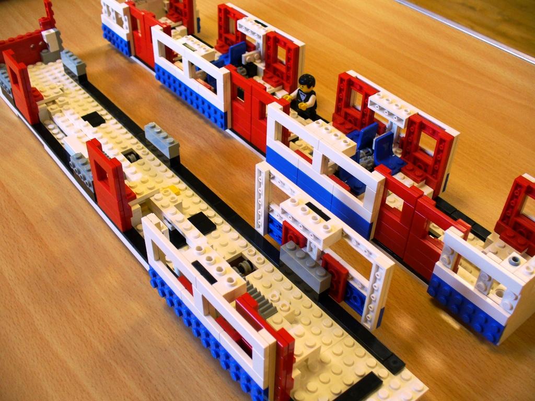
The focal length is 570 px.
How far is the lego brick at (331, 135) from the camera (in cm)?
34.5
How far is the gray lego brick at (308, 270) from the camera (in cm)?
32.1
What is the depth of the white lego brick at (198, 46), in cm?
43.2
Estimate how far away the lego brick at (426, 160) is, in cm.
37.1
